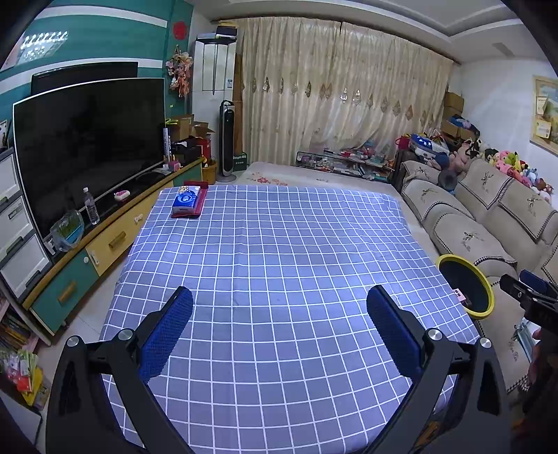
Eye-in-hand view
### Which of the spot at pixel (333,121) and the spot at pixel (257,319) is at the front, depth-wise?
The spot at pixel (257,319) is the nearer one.

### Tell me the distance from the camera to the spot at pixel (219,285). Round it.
I'd say 1 ft.

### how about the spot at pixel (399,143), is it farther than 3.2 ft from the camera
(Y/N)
Y

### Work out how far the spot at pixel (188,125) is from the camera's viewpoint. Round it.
It's 6 ft away.

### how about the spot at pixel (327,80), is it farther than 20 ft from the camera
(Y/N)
N

